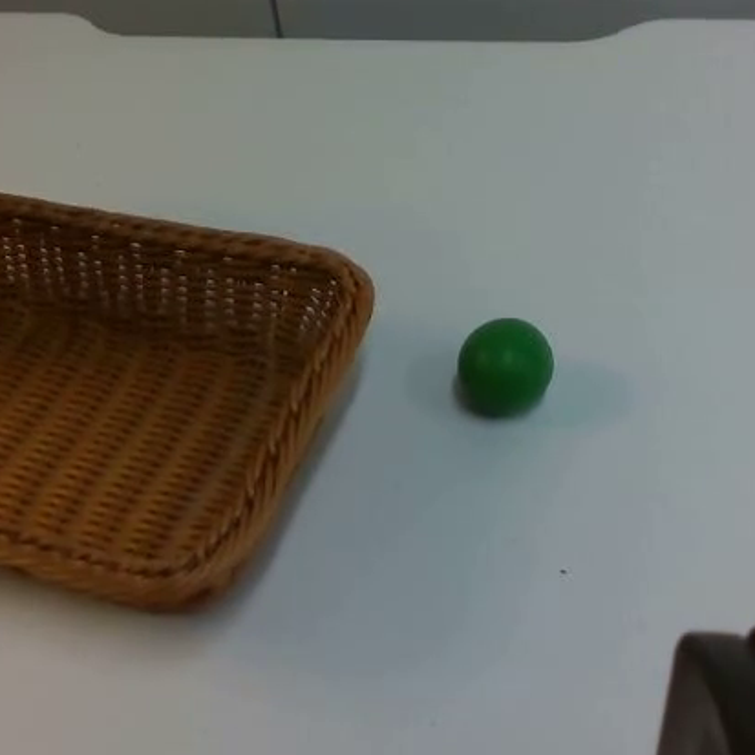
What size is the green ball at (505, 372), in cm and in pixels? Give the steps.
Actual size ≈ 4.4 cm
Endpoints: (505, 319), (505, 415)
Size in pixels = 415 − 319 = 96 px
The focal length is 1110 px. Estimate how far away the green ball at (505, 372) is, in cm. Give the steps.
Depth = focal length × actual size ÷ size in pixels = 1110 × 4.4 ÷ 96 = 50.9 cm
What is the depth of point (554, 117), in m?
0.68
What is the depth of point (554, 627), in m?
0.44
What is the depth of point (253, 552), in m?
0.48
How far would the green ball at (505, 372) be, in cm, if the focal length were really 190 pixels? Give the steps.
Depth = focal length × actual size ÷ size in pixels = 190 × 4.4 ÷ 96 = 8.7 cm
